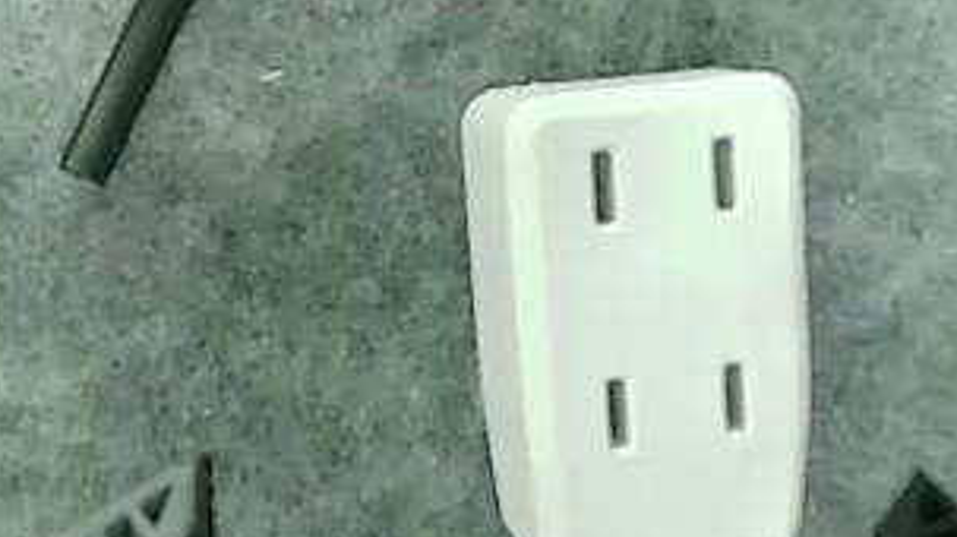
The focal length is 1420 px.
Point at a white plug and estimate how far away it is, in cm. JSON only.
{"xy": [630, 203], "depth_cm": 13.3}
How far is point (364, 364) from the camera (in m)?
0.153
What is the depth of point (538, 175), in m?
0.132
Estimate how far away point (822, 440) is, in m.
0.161
